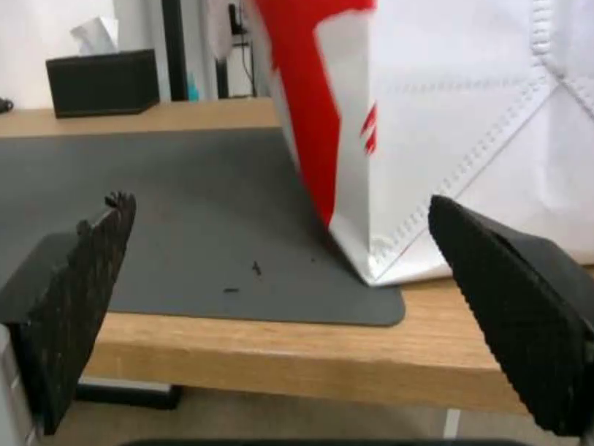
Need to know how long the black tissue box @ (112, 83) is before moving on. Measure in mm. Around 228 millimetres.
